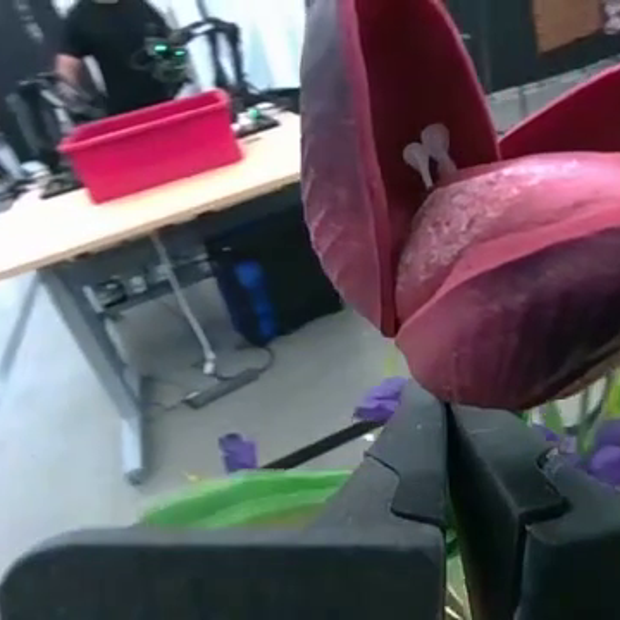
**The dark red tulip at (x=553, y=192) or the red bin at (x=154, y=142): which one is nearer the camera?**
the dark red tulip

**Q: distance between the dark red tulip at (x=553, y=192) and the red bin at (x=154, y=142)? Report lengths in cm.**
about 192.2 cm

